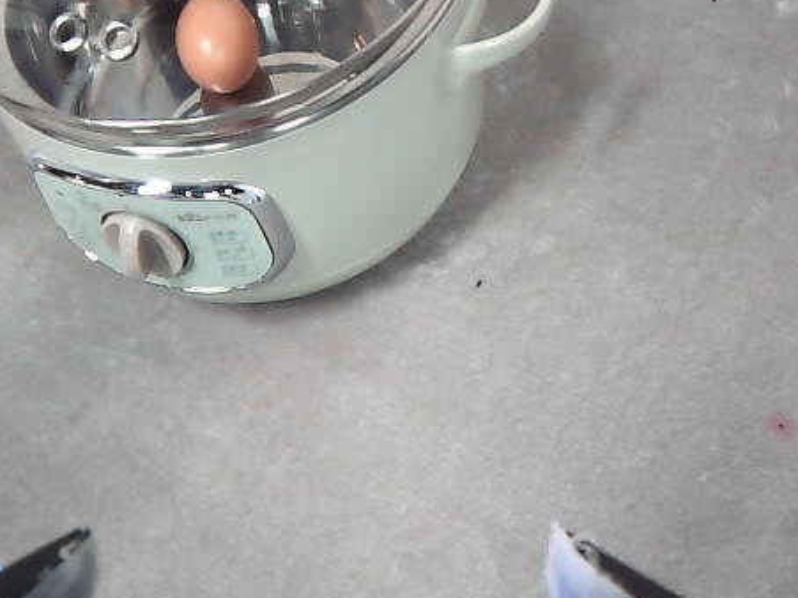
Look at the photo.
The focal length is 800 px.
A hand reaching in from which edge of the photo is less likely to knock the lid, left or right?
Answer: Right.
Reading this image like a line of Arabic text, which would you reach first, the lid or the egg at pixel column 214, row 34?
Answer: The egg.
After a quarter turn clockwise of the image, which of the lid or the knob lies closer to the right edge?
Answer: The lid.
If the egg at pixel column 214, row 34 were shoved to the right across the picture, would it head toward the edge or the middle?
Answer: The middle.
Does the right half of the photo contain less or more of the knob than the left half?
Answer: Less.
